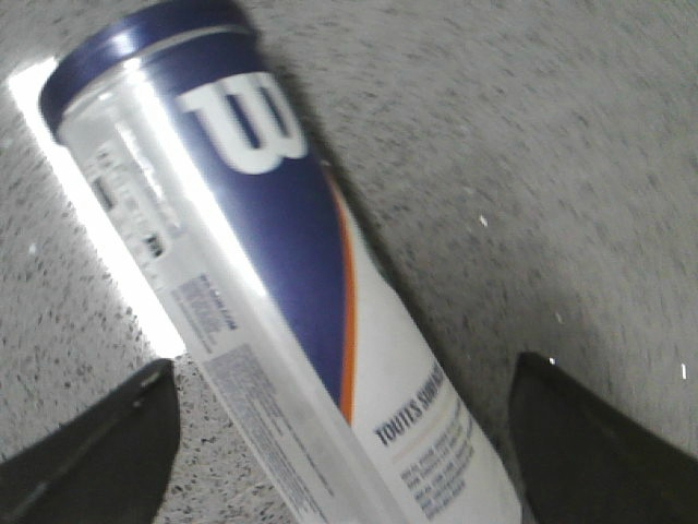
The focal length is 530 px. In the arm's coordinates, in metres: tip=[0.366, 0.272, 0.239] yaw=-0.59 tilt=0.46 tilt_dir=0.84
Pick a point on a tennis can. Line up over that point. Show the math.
Tennis can: at (170, 114)
Going straight down, the gripper lands at: (345, 371)
Offset right in the image ≈ -0.047 m
Offset up in the image ≈ 0.074 m
Image right, in the arm's axes = (cos(yaw), sin(yaw)) = (cos(-0.59), sin(-0.59)) = (0.831, -0.556)
Image up, in the arm's axes = (-sin(yaw), cos(yaw)) = (0.556, 0.831)
Move = offset right × image right + offset up × image up = -0.047 × (0.831, -0.556) + 0.074 × (0.556, 0.831) = (0.002, 0.088) m
New position = tip + move = (0.366, 0.272) + (0.002, 0.088) = (0.368, 0.360) m
Length of the move = √(0.002² + 0.088²) = 0.088 m
Lined up already (within 0.02 m)? 0.088 ≥ 0.02, so no
